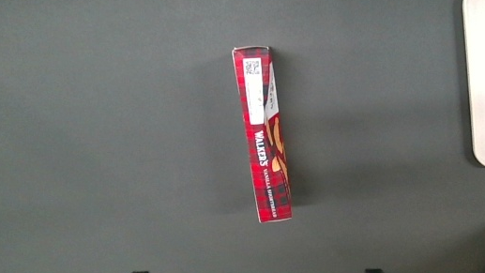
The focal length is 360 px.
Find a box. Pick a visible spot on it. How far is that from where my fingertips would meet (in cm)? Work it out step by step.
Where the fingertips would meet: at (255, 272), depth ≈ 16.3 cm
Box: at (253, 64), depth ≈ 39.9 cm
Forward = object depth - fingertip depth = 39.9 - 16.3 = 23.6 cm
Right of the fingertips ≈ -1.9 cm
Down from the fingertips ≈ -15.3 cm
Distance = √(forward² + right² + down²) = √(23.6² + (-1.9)² + (-15.3)²) = 28.2 cm
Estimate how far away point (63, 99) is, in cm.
51.4
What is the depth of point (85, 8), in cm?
47.9
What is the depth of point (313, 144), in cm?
53.1
